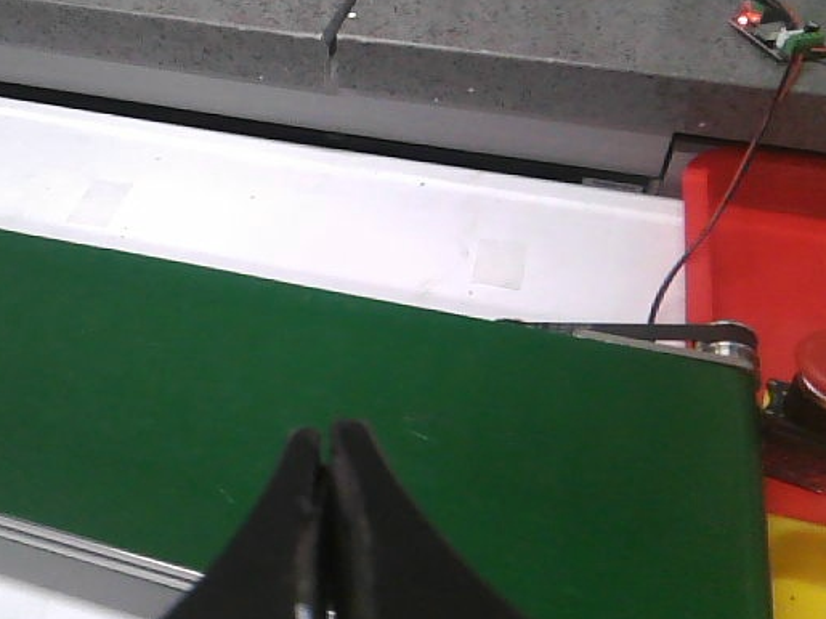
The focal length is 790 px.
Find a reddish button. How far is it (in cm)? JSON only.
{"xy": [818, 350], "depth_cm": 33.9}
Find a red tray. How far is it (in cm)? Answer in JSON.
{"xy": [765, 270], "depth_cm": 47.0}
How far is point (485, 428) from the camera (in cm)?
33.0
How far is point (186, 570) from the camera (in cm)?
29.8
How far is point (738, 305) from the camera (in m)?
0.454
